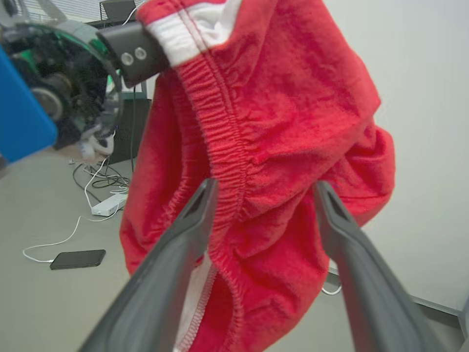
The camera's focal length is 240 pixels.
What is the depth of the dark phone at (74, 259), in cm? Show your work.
Real span ≈ 17.0 cm
Endpoints: (53, 261), (103, 257)
Apparent span = √((103 - 53)² + (261 - 257)²) = 50 px
Distance from the camera = focal length × real span / apparent span = 240 × 17.0 / 50 = 81.6 cm
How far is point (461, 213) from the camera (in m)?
0.57
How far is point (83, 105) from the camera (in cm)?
8.4
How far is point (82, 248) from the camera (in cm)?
90.7
